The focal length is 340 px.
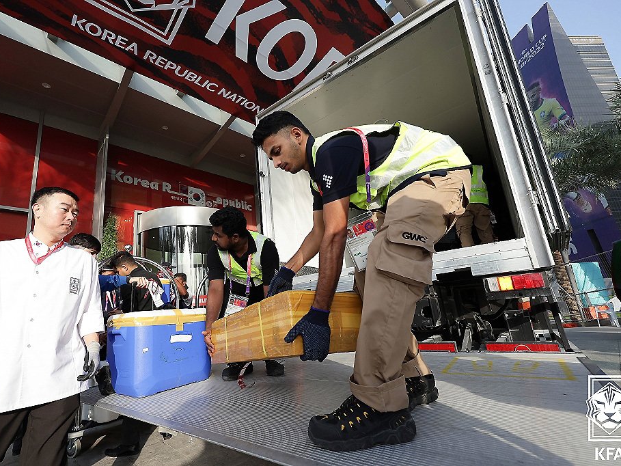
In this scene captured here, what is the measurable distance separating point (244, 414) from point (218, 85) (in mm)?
5097

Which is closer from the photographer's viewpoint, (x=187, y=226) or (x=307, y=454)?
(x=307, y=454)

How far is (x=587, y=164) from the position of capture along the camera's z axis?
11512 mm

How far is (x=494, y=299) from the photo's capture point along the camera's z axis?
266 centimetres

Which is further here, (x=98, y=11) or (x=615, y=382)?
(x=98, y=11)

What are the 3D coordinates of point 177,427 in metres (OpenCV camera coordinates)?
(-0.59, 0.86, 1.48)

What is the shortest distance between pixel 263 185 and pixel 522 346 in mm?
3491

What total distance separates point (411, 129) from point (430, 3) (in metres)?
2.43

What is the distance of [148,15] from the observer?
4158 millimetres

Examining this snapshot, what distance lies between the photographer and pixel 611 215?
32.5 metres

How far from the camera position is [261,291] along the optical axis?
3.14 metres

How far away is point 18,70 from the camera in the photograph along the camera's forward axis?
24.6 feet

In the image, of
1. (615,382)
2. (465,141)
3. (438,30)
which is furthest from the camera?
(465,141)

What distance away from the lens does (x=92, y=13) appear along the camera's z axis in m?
4.01

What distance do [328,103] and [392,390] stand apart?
14.1 ft

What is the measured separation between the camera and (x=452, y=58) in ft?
14.2

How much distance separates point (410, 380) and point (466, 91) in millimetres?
4493

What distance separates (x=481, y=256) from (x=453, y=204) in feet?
4.89

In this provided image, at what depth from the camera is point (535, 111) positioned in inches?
1274

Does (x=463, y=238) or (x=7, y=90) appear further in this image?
(x=7, y=90)

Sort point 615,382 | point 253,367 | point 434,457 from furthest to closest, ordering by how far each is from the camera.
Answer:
1. point 253,367
2. point 615,382
3. point 434,457

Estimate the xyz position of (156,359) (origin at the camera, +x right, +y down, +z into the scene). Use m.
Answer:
(-1.00, 0.82, 2.18)

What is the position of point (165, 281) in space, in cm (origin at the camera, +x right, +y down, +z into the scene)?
(-177, 59, 408)
